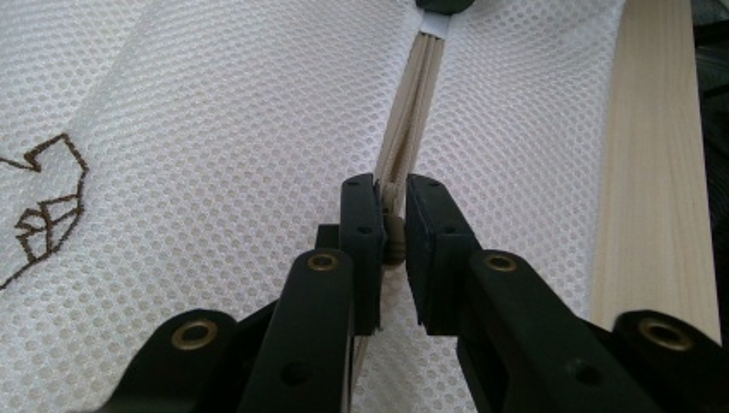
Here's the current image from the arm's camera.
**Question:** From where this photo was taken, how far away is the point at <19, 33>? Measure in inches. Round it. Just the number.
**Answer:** 6

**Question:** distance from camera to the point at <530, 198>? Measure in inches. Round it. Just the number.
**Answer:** 6

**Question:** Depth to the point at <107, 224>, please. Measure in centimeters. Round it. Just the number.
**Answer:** 12

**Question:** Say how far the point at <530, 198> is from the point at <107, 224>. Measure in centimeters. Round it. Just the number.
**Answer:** 15

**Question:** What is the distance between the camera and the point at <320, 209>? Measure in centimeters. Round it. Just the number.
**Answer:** 13

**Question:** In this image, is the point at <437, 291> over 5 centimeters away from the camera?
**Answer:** yes

